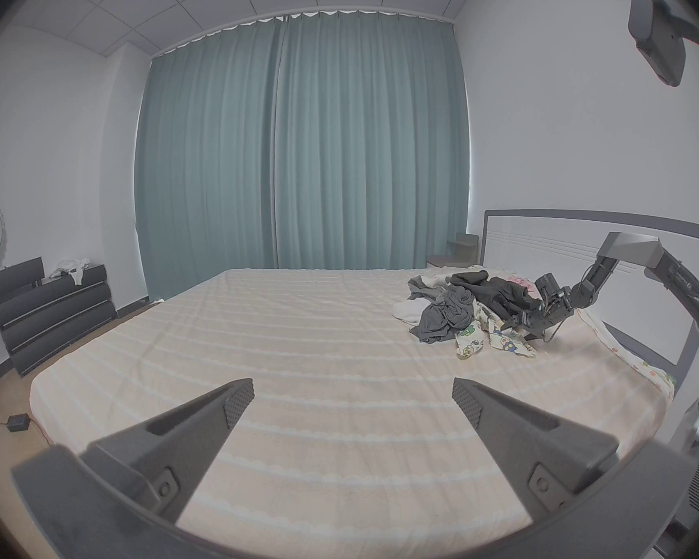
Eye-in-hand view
From the lens, point (155, 269) is about 181 cm away.
From the lens, point (202, 119) is about 141 cm away.
From the lens, point (308, 205) is about 166 cm away.
